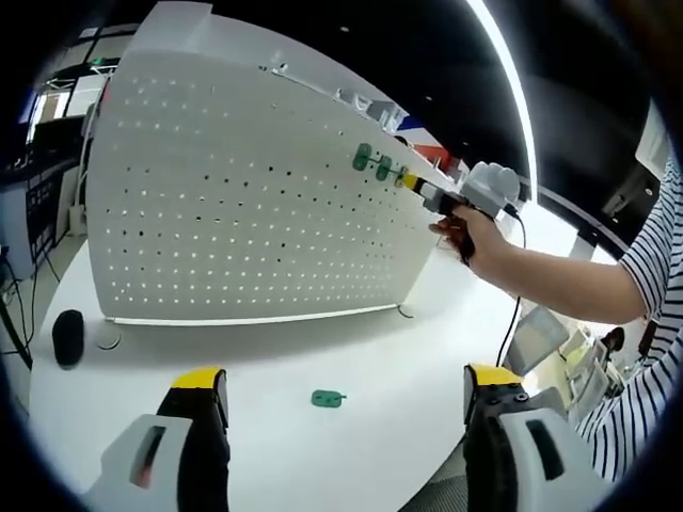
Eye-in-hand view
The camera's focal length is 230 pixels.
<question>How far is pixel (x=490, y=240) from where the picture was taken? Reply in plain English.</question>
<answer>From where the picture was taken, pixel (x=490, y=240) is about 24.8 cm away.</answer>
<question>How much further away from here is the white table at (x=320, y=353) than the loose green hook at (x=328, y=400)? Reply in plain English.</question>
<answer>From the viewpoint, the white table at (x=320, y=353) is farther than the loose green hook at (x=328, y=400) by approximately 9.1 cm.</answer>
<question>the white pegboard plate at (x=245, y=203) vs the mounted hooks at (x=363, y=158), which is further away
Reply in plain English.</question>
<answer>Between the white pegboard plate at (x=245, y=203) and the mounted hooks at (x=363, y=158), the more distant from the lens is the mounted hooks.</answer>
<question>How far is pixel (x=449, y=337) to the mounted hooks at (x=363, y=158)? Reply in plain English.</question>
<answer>In the real scene, pixel (x=449, y=337) and the mounted hooks at (x=363, y=158) are separated by 53.3 cm, point to point.</answer>
